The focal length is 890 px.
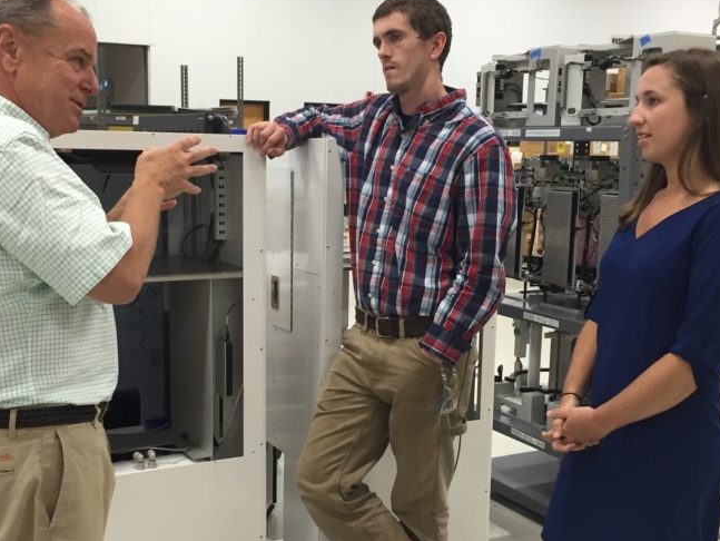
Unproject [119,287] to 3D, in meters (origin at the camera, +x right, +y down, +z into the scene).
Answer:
(-0.40, 0.03, 1.47)

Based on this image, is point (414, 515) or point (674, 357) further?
point (414, 515)

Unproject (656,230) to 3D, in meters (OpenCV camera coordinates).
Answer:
(0.61, -0.08, 1.88)

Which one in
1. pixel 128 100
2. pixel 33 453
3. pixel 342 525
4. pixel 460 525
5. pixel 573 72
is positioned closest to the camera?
pixel 33 453

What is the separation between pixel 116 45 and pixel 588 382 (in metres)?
7.89

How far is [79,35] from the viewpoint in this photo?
156 cm

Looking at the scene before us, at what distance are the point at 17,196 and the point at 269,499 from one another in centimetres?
238

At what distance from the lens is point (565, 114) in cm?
364

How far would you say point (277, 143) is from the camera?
7.97 feet

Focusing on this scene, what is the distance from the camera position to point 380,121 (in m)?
2.56

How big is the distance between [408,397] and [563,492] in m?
0.52

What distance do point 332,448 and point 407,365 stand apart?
0.34 m

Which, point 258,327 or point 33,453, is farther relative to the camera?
point 258,327

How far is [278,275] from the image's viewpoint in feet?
9.61

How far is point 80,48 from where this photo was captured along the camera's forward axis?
1.57m

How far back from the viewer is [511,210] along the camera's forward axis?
238 centimetres

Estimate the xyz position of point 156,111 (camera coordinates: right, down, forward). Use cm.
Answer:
(-71, -55, 314)

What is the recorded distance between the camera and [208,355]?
2564mm

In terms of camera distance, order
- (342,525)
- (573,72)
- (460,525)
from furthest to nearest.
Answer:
(573,72)
(460,525)
(342,525)

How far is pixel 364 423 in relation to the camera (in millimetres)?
2470

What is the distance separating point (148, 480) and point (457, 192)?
1.13 m

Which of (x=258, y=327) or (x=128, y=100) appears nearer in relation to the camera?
(x=258, y=327)

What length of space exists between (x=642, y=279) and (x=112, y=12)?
8066 millimetres
